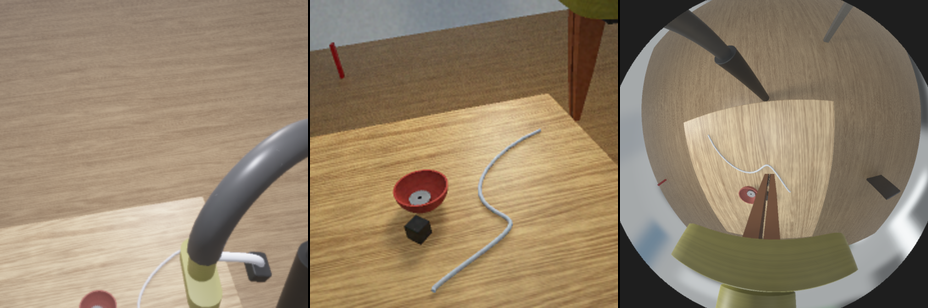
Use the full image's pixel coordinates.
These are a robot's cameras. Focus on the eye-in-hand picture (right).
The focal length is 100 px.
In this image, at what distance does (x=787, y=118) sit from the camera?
300mm

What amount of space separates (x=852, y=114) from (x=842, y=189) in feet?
3.85

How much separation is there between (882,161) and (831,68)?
5.866 ft

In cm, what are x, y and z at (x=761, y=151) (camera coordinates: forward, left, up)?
(34.2, 4.2, 0.6)

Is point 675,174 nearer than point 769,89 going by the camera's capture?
No

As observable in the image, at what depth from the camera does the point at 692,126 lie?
32.9 cm

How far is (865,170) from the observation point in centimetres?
126.8

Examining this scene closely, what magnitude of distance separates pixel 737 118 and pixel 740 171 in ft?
0.63

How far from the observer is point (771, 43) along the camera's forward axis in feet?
2.66

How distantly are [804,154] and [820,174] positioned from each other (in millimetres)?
101

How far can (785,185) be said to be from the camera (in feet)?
1.22

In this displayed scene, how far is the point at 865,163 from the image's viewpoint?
4.024 feet

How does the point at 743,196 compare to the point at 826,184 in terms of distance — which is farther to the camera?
the point at 743,196

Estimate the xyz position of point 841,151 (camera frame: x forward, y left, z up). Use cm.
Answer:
(121.4, -91.3, 2.6)

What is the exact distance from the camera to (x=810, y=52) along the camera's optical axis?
821 millimetres

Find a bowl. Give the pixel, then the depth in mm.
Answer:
(745, 195), 396 mm

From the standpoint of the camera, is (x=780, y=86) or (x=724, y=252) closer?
(x=724, y=252)

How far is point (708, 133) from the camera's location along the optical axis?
334 mm
